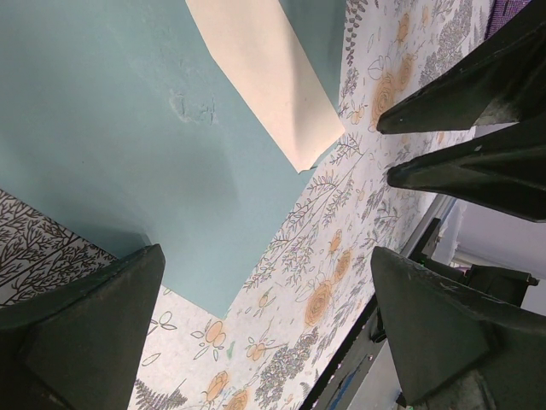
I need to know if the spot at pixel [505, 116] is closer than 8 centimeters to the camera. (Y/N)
N
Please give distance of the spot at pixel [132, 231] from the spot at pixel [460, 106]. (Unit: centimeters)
Roughly 16.8 centimeters.
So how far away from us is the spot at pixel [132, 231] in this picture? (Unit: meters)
0.141 meters.
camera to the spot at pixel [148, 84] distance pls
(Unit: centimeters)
Estimated at 12.8 centimeters.
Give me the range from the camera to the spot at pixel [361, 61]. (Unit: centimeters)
It's roughly 24.4 centimeters from the lens.
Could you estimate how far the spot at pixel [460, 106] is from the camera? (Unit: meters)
The camera is 0.187 meters from the spot at pixel [460, 106].
